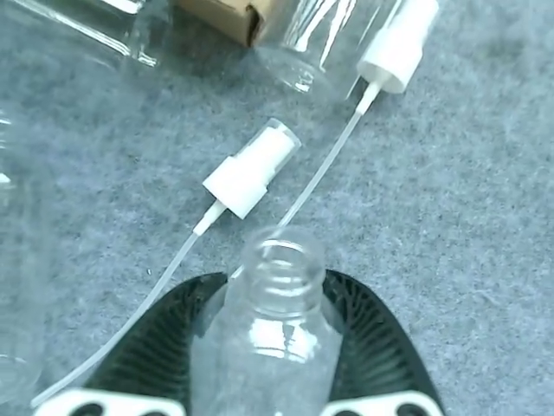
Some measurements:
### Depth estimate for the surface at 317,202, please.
18.0 centimeters.

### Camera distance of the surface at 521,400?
20.5 centimeters.

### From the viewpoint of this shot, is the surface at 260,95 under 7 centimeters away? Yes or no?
No.

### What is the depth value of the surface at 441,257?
19.1 centimeters.

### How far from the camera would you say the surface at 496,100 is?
18.3 centimeters.

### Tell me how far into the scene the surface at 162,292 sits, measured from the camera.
17.9 centimeters.

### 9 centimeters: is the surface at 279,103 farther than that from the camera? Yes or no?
Yes.

